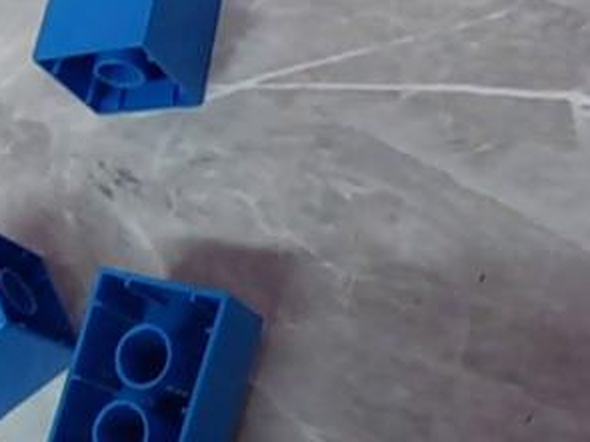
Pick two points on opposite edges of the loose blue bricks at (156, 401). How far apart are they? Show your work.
Real size ≈ 3.7 cm
Opposite edges: (67, 376), (238, 425)
Apparent size = √((238 - 67)² + (425 - 376)²) = 178 px
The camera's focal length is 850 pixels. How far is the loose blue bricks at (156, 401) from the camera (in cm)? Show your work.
Distance = focal length · real size / apparent size = 850 · 3.7 / 178 = 17.7 cm
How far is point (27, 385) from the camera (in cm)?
19.7
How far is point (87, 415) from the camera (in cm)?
17.6
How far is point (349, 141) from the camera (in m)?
0.188
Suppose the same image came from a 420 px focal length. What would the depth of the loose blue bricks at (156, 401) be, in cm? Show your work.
Distance = focal length · real size / apparent size = 420 · 3.7 / 178 = 8.7 cm
